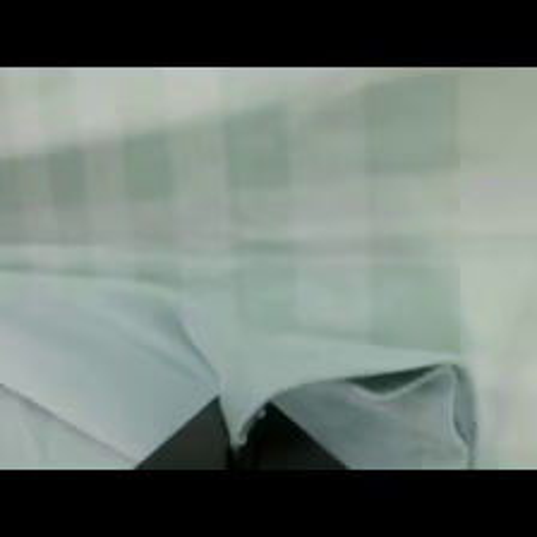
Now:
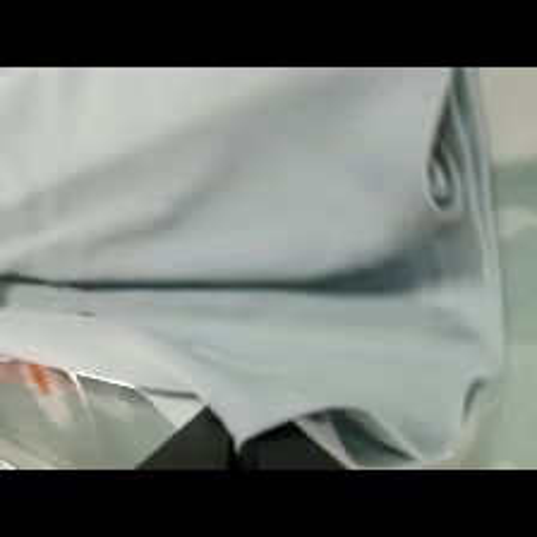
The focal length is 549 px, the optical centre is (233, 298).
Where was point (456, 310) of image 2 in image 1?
out of view
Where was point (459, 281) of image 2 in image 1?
out of view
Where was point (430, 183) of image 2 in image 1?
out of view
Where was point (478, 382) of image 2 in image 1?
out of view
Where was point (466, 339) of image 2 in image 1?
out of view
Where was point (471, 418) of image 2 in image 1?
out of view
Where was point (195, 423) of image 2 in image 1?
on the gripper
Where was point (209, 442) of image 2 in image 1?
on the gripper
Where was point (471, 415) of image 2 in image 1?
out of view
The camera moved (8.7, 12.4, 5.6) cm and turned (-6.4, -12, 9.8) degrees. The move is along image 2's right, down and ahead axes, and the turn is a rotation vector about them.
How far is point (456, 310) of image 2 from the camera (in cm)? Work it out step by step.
Match in image 1: out of view, so can't triangulate
Depth by eye ≈ 22.0 cm
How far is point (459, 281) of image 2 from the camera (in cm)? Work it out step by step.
Match in image 1: out of view, so can't triangulate
Depth by eye ≈ 21.5 cm
